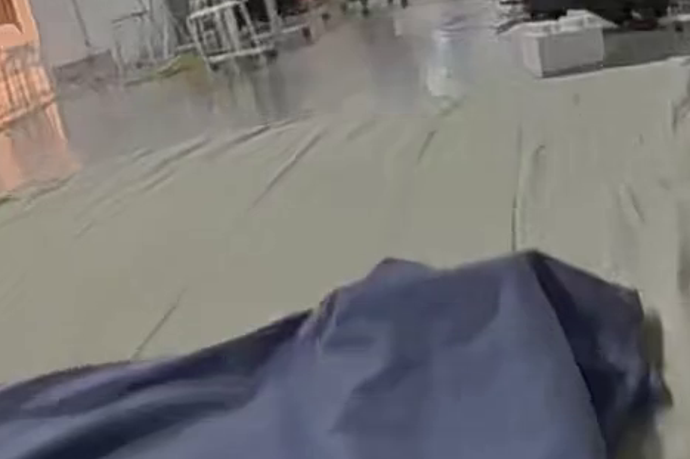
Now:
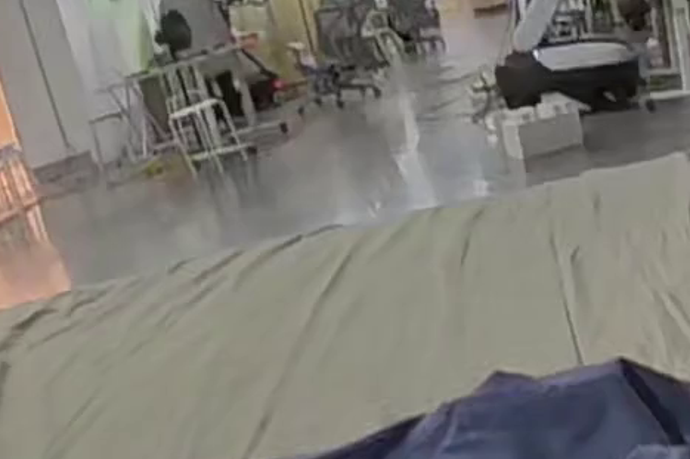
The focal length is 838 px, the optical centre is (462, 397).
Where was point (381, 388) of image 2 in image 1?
[296, 284]
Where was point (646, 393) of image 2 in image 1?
[556, 290]
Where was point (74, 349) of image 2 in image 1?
[18, 237]
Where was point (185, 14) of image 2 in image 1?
out of view
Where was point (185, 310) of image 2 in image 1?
[133, 199]
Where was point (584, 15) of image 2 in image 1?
out of view
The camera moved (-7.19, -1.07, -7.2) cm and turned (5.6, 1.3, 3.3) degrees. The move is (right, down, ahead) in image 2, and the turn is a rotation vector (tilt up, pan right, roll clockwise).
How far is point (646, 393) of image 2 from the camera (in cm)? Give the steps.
Same point in image 1: (556, 290)
Lens distortion: small
With the camera's turn undone = (556, 290) rotated by (-5.6, -1.3, -3.3) degrees = (532, 368)
Parallax in x = 532 - 646 = -114 px
Pixels from centre = 532 - 462 = 70 px
Depth = (focal length * move right - pixels from centre * move ahead) / parallax = (838 * (-7.19) - 70 * (-7.2)) / (-114) = (-6025.22 - (-504)) / (-114) = -5521.22 / (-114) = 48.4 cm
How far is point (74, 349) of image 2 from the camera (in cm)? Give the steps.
Same point in image 1: (18, 237)
Lens distortion: too large to triangulate
Estimated depth ≈ 94.5 cm
